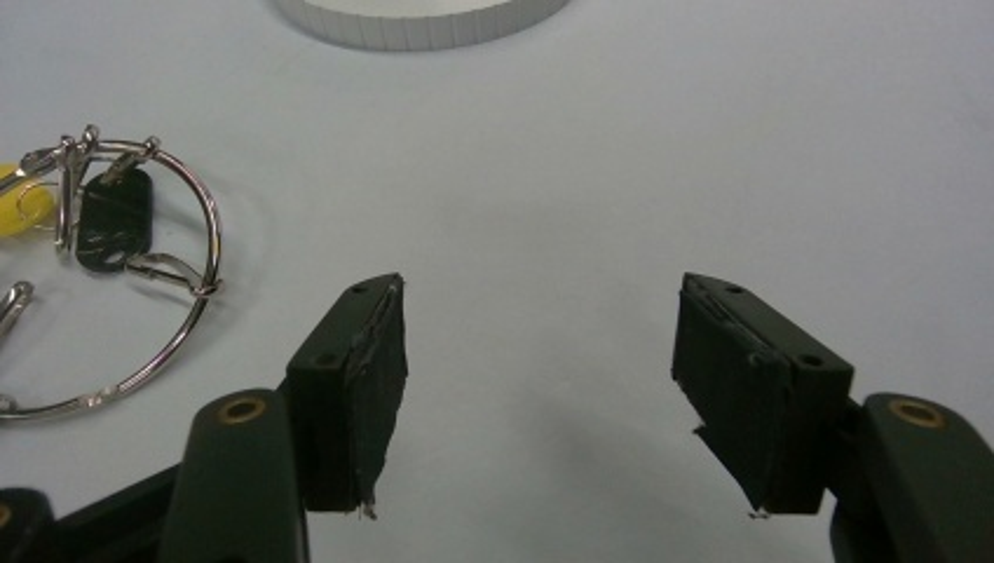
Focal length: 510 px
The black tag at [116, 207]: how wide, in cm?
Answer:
Close to 2.2 cm.
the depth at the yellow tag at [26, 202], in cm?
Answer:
That's 17.0 cm.
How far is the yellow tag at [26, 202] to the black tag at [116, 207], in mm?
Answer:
The distance is about 27 mm.
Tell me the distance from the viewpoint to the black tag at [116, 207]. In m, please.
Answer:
About 0.174 m from the camera.
